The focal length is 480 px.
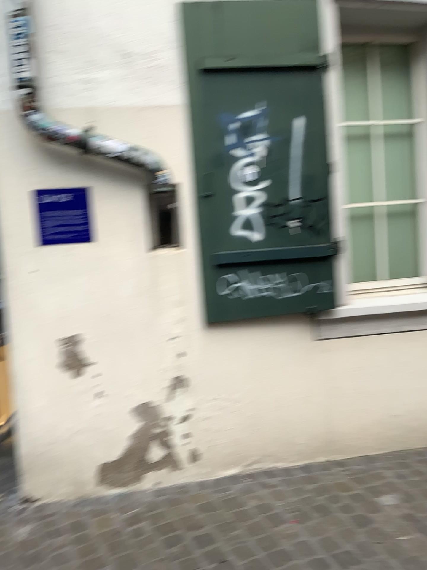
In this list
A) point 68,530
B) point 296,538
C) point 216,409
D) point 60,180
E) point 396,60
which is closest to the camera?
point 296,538

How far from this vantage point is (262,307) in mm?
2566

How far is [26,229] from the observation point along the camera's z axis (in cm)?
239

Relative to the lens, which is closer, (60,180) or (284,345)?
(60,180)

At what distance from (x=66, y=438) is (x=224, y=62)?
211 cm

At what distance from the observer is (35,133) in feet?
7.75

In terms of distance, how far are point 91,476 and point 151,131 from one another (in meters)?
1.83

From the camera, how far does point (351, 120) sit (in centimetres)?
300

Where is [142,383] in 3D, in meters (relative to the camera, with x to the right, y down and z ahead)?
(-0.37, 0.55, 2.52)

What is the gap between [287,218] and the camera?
8.36 ft

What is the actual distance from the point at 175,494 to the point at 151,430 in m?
0.34

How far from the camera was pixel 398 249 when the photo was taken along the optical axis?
123 inches

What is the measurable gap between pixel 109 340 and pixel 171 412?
0.51m

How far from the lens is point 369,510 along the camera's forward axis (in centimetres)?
222

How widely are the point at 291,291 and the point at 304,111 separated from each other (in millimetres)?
965

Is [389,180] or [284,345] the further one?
[389,180]

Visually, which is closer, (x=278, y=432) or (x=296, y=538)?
(x=296, y=538)

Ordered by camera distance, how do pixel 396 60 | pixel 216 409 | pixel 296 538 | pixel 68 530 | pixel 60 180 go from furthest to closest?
pixel 396 60 > pixel 216 409 > pixel 60 180 > pixel 68 530 > pixel 296 538

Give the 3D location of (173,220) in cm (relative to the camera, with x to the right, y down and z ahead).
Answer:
(-21, -31, 251)

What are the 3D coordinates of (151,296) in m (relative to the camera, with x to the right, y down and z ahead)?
(-0.32, 0.09, 2.51)

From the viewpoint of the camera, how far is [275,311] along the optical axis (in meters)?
2.58

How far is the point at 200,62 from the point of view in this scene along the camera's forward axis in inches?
96.2

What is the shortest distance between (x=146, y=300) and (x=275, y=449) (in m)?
1.12
